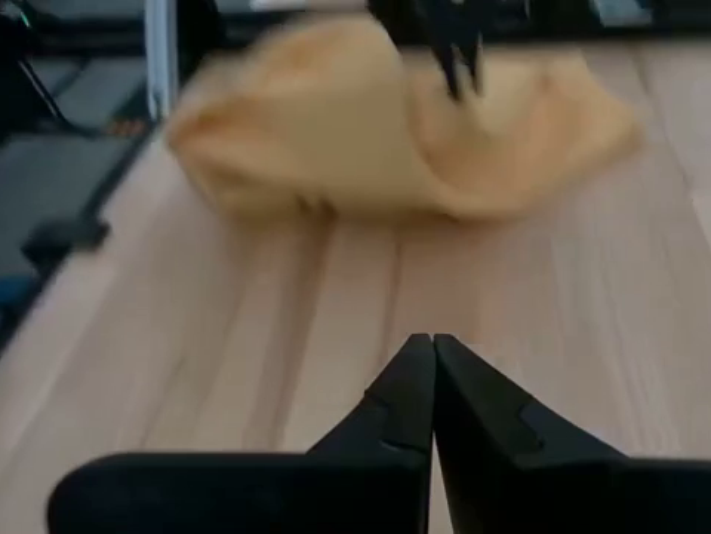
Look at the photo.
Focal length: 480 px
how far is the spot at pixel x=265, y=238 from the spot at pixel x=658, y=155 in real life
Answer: ~0.278 m
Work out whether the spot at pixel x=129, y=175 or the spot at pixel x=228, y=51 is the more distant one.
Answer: That's the spot at pixel x=228, y=51.
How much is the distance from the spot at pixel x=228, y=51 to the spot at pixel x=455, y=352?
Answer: Straight line: 0.501 m.
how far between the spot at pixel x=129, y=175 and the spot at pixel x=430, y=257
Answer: About 0.254 m, straight-line.
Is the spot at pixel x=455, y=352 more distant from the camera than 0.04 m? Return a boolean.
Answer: true
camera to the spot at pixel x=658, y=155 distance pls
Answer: I'd say 0.322 m.
